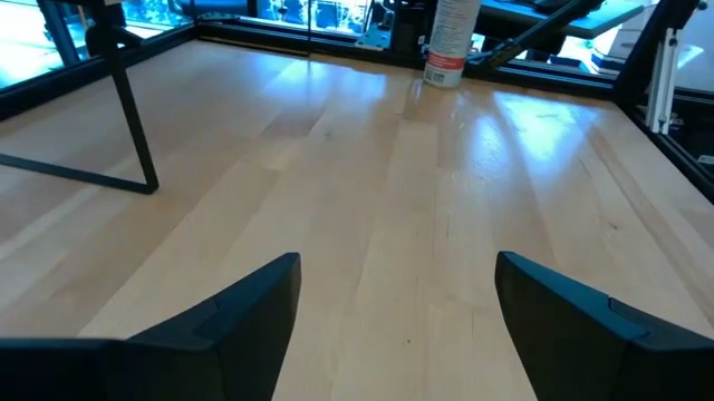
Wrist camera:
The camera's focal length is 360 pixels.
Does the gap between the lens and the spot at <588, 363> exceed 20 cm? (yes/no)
no
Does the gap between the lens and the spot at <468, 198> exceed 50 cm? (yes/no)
no
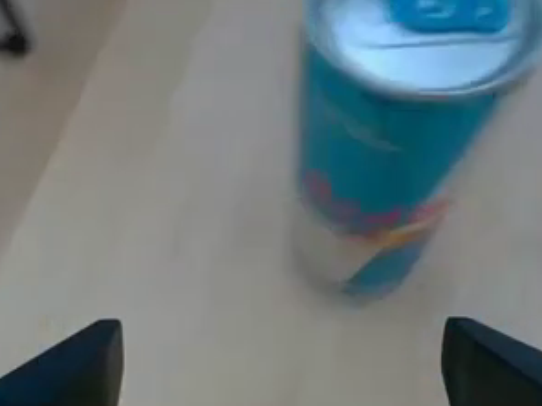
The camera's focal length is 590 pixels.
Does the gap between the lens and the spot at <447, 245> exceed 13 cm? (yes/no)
yes
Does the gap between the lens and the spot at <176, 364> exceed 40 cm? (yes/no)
no
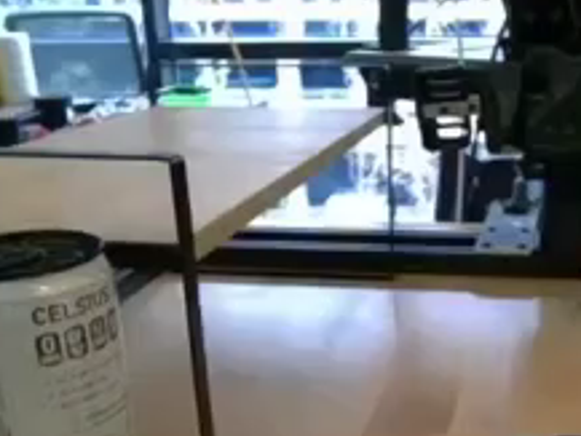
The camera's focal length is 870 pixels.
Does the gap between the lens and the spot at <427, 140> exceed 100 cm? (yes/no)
no
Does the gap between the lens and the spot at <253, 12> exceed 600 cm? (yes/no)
no
